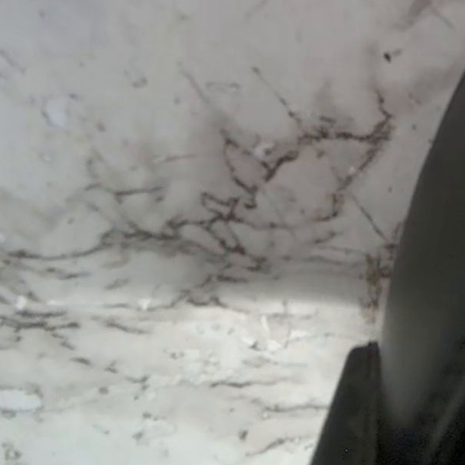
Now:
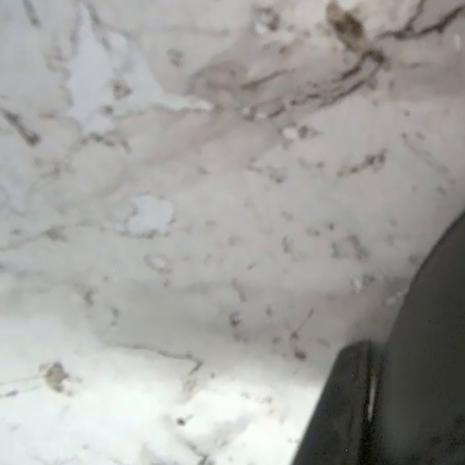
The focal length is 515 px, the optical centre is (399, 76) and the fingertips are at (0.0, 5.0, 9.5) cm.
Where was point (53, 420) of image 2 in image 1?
[238, 20]
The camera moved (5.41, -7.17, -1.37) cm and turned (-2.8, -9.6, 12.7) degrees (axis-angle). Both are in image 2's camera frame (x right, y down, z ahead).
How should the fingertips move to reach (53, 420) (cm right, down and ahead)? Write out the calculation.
Same point in image 1: (238, 20)
Lens distortion: small
With the camera's turn undone = (238, 20) rotated by (2.8, 9.6, -12.7) degrees = (317, 23)
Parallax in y = 23 − 420 = -397 px
Pixels from centre = 23 − 76 = -53 px
Depth = (focal length × move down − pixels from centre × move ahead) ÷ parallax = (515 × (-7.17) − (-53) × (-1.37)) ÷ (-397) = (-3692.55 − 72.61) ÷ (-397) = -3765.16 ÷ (-397) = 9.5 cm
Right of the camera ≈ -6.4 cm
Down from the camera ≈ 5.9 cm
From the fingertips = (right, down, depth) − fingertips = (-6.4, 5.9, 9.5) − (0.0, 5.0, 9.5) = (-6.4, 0.9, 0.0) cm
If I closed now, would that point be between the fingertips? no
